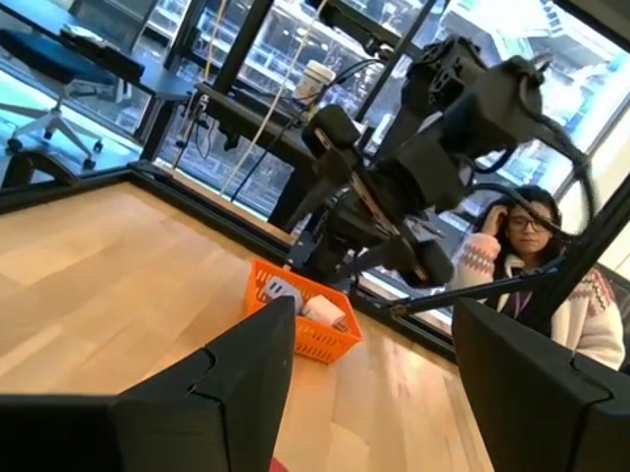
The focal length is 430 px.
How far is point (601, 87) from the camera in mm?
3084

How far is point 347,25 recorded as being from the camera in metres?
1.22

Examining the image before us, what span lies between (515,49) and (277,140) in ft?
9.03

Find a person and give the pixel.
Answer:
(526, 249)

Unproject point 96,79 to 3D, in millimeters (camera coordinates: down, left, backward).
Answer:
(-902, 1254, -2491)

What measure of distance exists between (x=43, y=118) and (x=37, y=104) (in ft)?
1.40

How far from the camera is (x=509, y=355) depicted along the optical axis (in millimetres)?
73

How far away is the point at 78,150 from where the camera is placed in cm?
281.9

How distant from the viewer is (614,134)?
3.05 meters

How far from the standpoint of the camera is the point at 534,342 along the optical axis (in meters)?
0.08

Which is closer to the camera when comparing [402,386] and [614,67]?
[402,386]

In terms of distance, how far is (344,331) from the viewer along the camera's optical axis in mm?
566

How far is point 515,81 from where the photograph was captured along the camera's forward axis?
1.119ft

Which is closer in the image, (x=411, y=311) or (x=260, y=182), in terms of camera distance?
(x=411, y=311)

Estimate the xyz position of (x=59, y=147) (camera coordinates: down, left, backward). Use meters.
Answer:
(-0.555, 1.597, -2.720)

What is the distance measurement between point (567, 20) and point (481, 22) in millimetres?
616

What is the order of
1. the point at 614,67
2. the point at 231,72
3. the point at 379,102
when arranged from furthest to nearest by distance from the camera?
the point at 614,67
the point at 231,72
the point at 379,102

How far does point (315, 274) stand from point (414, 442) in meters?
0.31
